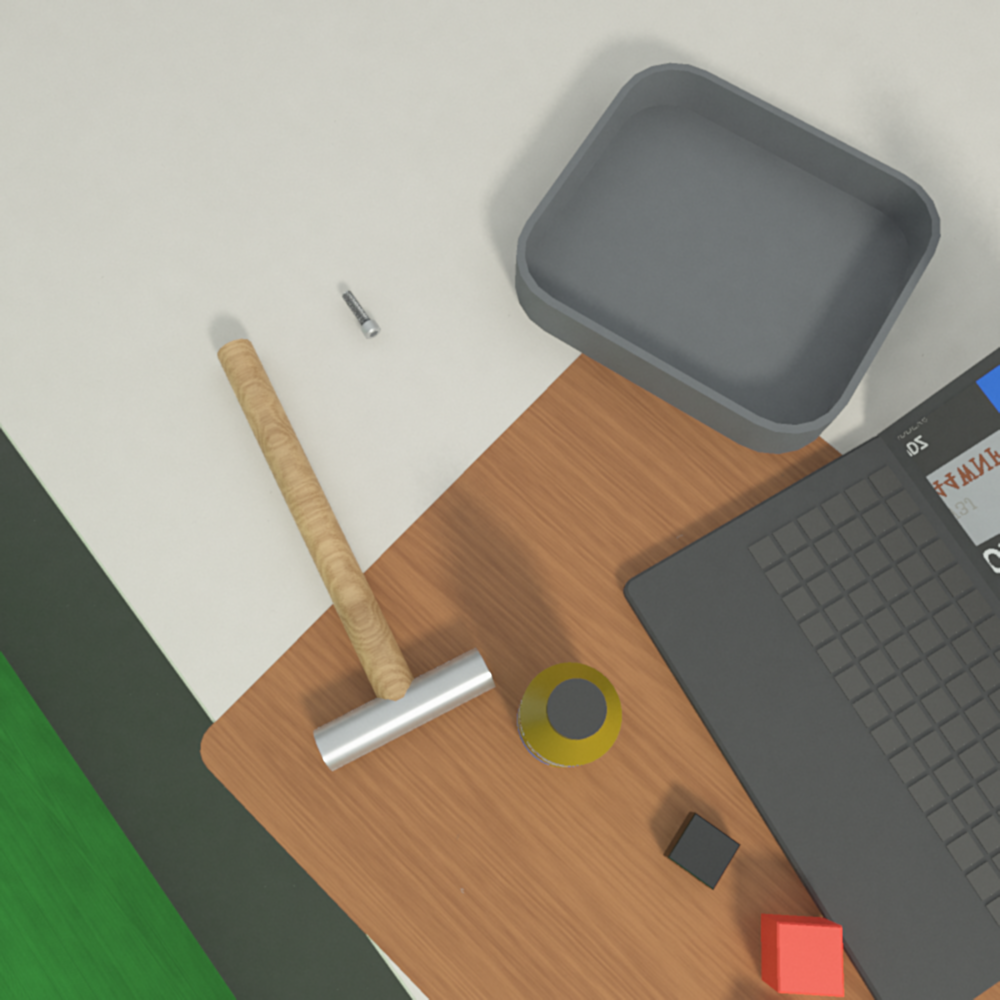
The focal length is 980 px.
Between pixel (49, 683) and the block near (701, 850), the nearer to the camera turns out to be the block near (701, 850).
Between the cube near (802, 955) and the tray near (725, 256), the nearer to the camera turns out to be the cube.
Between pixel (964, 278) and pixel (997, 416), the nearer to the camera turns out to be pixel (997, 416).
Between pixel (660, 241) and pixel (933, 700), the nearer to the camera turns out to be pixel (933, 700).
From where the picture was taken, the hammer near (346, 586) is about 609 mm away.
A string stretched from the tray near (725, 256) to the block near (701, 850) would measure 400 mm.
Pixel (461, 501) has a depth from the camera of 651 mm.
